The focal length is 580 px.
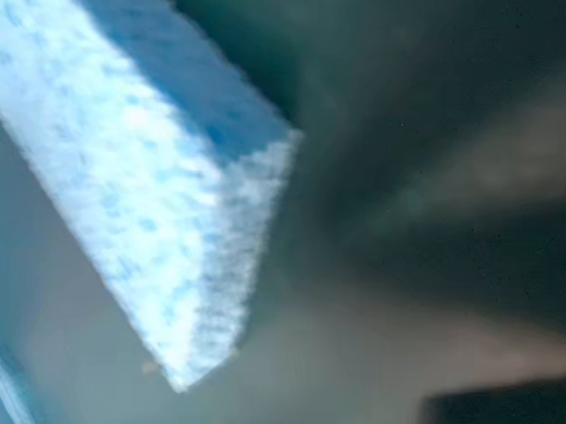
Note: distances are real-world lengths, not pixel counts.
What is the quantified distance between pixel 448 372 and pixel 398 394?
0.57 inches

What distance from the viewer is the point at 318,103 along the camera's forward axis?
86 millimetres

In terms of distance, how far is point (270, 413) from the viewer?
14.6 centimetres

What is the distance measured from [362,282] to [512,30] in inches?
1.89

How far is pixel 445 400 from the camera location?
9.3 centimetres

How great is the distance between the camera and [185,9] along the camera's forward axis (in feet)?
0.335

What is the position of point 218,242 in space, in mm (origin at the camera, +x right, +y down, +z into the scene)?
(-11, 4, 101)

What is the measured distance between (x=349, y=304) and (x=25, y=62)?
0.094 meters

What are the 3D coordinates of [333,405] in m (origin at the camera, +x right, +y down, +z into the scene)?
(0.010, 0.035, 0.120)

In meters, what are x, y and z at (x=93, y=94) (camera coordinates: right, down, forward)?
(-0.037, -0.022, 0.109)

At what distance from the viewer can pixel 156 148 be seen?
0.097 meters

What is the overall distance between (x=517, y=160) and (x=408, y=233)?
0.070 feet

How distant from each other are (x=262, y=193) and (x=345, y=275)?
1.9cm

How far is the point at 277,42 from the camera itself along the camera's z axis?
3.42 inches

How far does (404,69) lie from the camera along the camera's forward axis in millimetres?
71

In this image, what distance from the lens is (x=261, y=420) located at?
15.3 centimetres

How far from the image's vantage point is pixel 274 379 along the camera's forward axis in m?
0.138
